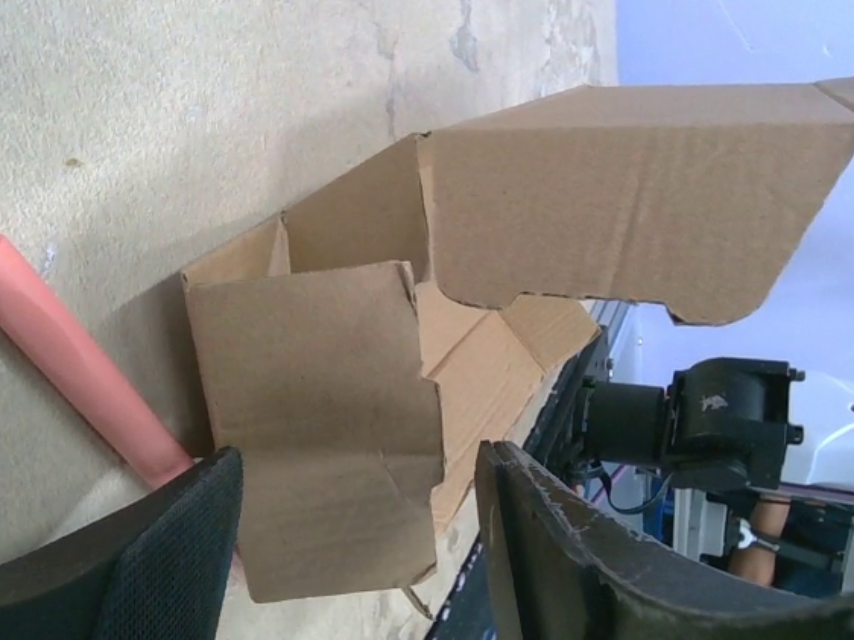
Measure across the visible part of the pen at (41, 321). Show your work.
Actual size ~ 1.1 cm
Endpoints: (18, 344), (61, 304)
Apparent size = sqrt((61 - 18)**2 + (344 - 304)**2) = 59 px
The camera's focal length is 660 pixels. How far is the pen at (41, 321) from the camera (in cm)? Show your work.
Depth = focal length * actual size / apparent size = 660 * 1.1 / 59 = 12.3 cm
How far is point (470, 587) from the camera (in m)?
0.36
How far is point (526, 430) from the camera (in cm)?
43.4
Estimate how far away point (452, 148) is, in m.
0.15
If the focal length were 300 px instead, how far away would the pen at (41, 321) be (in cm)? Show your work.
Depth = focal length * actual size / apparent size = 300 * 1.1 / 59 = 5.6 cm
